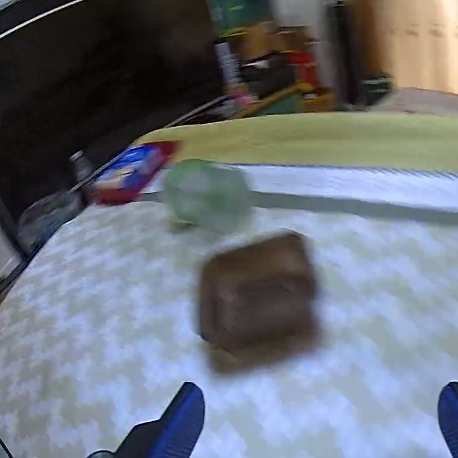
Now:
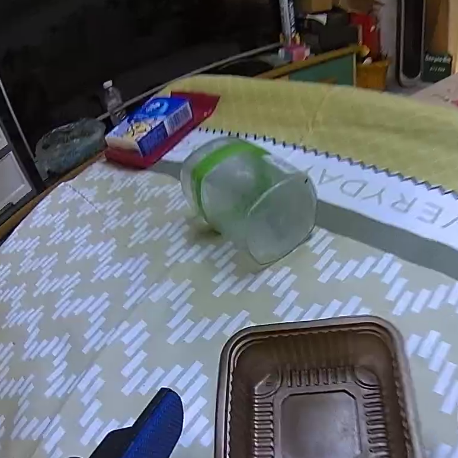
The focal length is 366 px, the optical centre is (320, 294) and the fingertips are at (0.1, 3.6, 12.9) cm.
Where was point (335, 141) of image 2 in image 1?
[287, 153]
